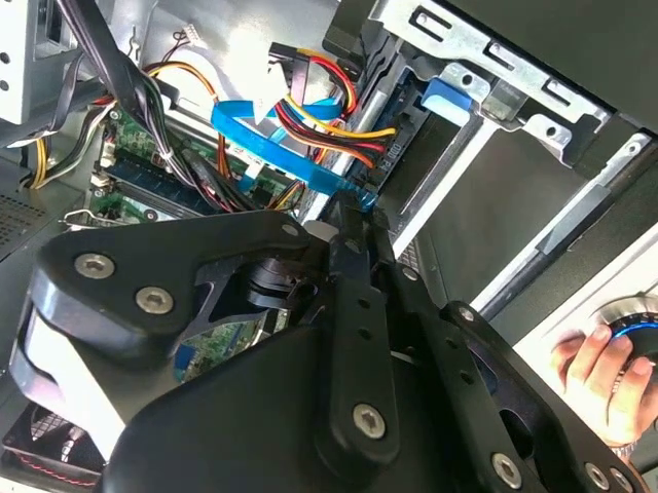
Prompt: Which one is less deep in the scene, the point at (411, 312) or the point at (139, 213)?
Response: the point at (411, 312)

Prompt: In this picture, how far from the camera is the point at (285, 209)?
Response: 10.5in

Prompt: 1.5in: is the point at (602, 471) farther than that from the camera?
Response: yes

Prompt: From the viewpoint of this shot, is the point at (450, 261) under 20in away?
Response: yes

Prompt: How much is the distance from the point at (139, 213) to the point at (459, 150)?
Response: 11.0in

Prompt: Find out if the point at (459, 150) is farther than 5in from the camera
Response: yes

